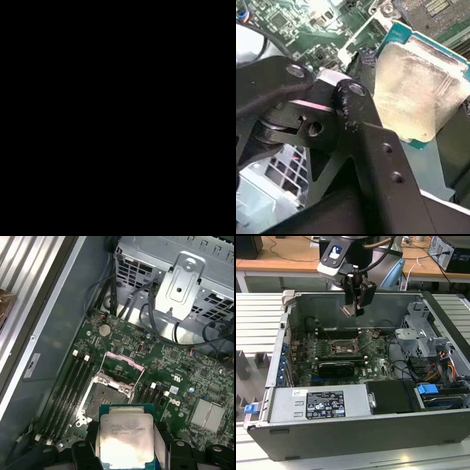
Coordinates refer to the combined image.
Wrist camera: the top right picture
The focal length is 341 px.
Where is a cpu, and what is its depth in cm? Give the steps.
Pixel: (422, 94)
Edges: (374, 65), (456, 111)
Span in pixels = sqrt((456 - 374)^2 + (111 - 65)^2) = 94 px
Actual span ≈ 4.2 cm
Distance from the camera = focal length * actual span / span in pixels = 341 * 4.2 / 94 = 15.2 cm
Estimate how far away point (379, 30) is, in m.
0.31
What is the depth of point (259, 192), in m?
0.32
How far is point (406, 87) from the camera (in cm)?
14.4
